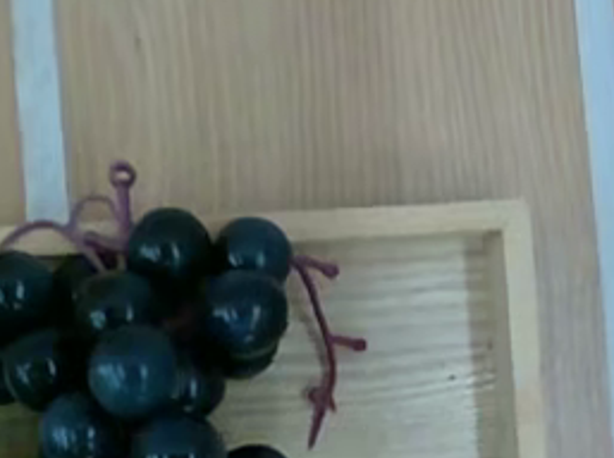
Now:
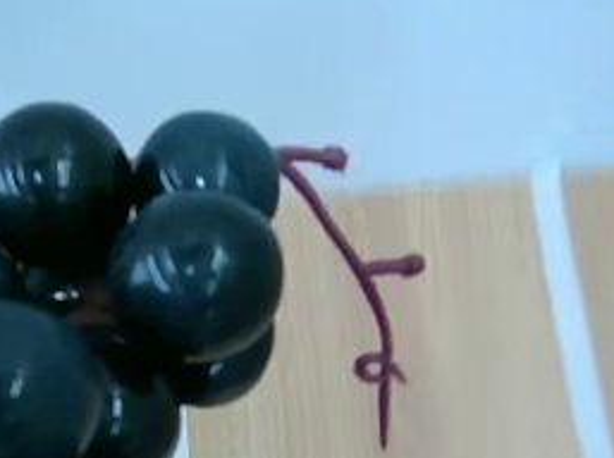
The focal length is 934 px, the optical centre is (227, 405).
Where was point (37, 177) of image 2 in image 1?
moved
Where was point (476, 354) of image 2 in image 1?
out of view
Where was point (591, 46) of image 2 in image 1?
out of view
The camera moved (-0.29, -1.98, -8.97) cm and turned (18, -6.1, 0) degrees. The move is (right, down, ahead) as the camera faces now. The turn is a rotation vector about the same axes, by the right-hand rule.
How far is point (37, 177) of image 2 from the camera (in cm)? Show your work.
Same point in image 1: it moved, so can't triangulate
Depth ≈ 11.3 cm
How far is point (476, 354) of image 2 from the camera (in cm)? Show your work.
Same point in image 1: out of view, so can't triangulate
Depth ≈ 39.0 cm
